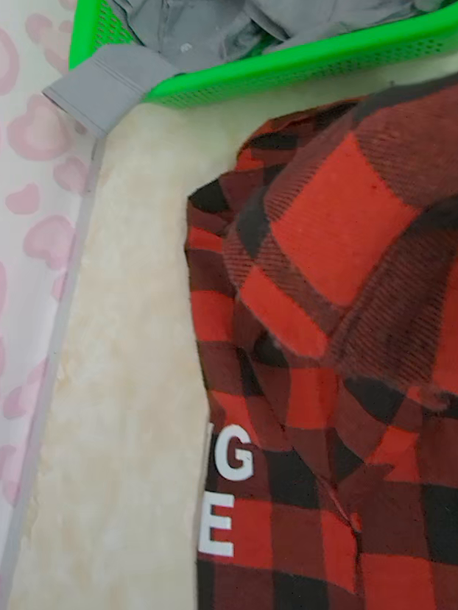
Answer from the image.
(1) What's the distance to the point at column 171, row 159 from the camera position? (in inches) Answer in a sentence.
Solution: The point at column 171, row 159 sits about 19.1 inches away.
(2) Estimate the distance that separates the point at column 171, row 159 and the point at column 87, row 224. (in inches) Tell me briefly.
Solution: Roughly 4.8 inches.
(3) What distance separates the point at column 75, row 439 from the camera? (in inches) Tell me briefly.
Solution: Around 20.6 inches.
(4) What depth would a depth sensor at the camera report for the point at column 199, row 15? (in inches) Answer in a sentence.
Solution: I'd say 16.9 inches.
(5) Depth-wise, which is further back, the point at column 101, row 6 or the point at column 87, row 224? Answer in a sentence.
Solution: The point at column 87, row 224 is deeper.
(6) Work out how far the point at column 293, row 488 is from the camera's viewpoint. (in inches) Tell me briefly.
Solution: 15.7 inches.
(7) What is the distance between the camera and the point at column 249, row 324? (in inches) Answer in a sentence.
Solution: I'd estimate 15.7 inches.
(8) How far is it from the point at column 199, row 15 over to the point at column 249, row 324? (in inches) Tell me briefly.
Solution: 11.6 inches
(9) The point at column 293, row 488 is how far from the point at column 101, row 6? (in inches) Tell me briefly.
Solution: Somewhere around 17.6 inches.
